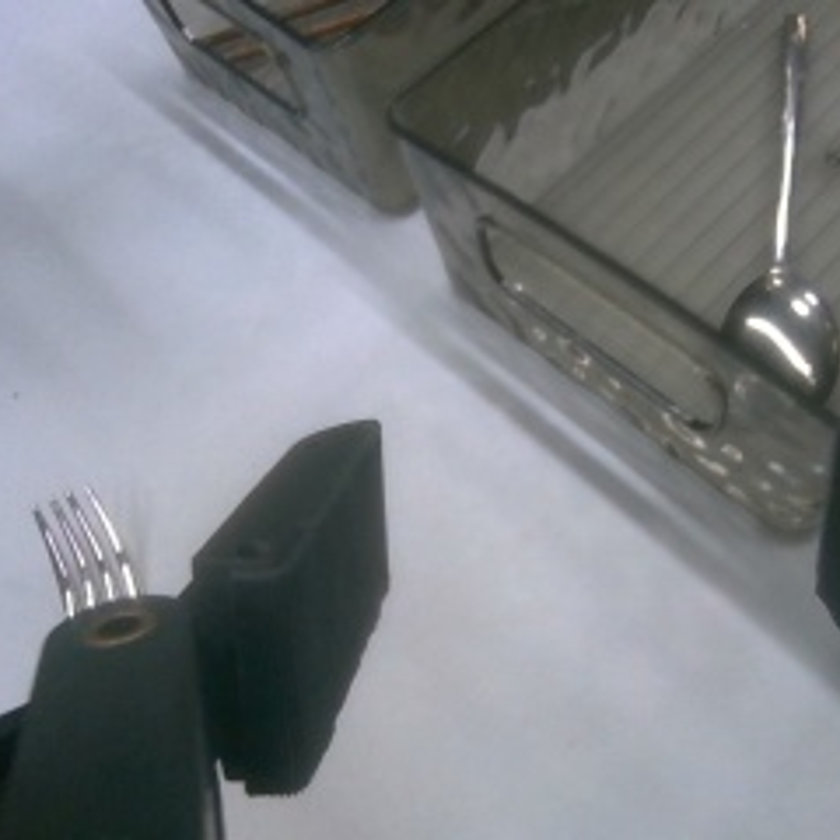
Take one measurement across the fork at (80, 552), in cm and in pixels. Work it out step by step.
Physical size ≈ 2.3 cm
Endpoints: (49, 563), (119, 540)
Size in the image = √((119 - 49)² + (563 - 540)²) = 74 px
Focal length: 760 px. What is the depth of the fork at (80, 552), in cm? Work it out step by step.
Distance from the camera = focal length × physical size / size in the image = 760 × 2.3 / 74 = 23.6 cm
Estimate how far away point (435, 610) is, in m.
0.221
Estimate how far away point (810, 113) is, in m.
0.286
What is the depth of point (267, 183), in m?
0.303
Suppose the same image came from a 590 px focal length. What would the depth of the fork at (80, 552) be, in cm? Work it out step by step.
Distance from the camera = focal length × physical size / size in the image = 590 × 2.3 / 74 = 18.3 cm
